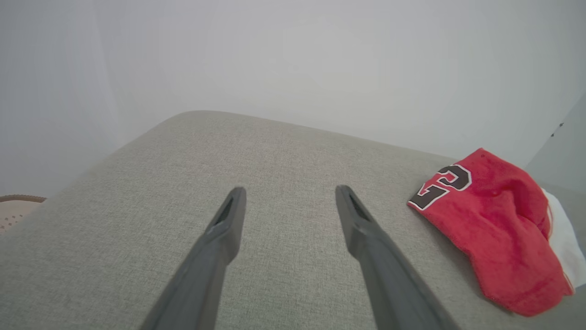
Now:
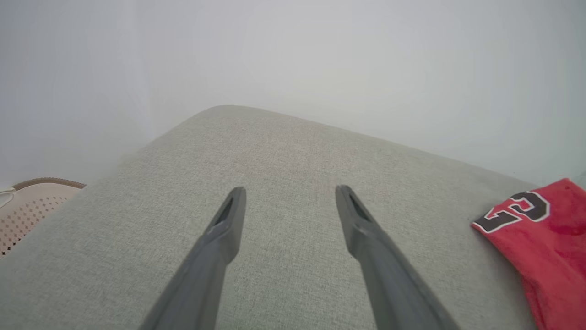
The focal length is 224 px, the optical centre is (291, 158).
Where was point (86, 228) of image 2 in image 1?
[49, 235]
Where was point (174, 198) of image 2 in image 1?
[139, 201]
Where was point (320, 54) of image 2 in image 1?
[287, 58]
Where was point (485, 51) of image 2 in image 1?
[438, 48]
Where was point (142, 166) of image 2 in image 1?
[106, 172]
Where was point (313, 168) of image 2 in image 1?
[280, 165]
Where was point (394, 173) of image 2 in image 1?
[357, 164]
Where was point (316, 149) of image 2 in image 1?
[283, 147]
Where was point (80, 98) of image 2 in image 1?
[44, 111]
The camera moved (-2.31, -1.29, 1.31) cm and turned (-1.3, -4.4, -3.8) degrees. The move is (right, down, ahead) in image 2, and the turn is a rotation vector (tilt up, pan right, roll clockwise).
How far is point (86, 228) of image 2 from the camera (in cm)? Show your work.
Same point in image 1: (49, 235)
Lens distortion: too large to triangulate
Depth by eye ≈ 20.9 cm
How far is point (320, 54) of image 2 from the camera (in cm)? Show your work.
Same point in image 1: (287, 58)
Lens distortion: small
Without the rotation = (287, 58) rotated by (1.3, 4.4, 3.8) degrees = (311, 52)
Shift in x = 311 − 320 = -9 px, too small to triangulate
Depth by eye ≈ 56.6 cm
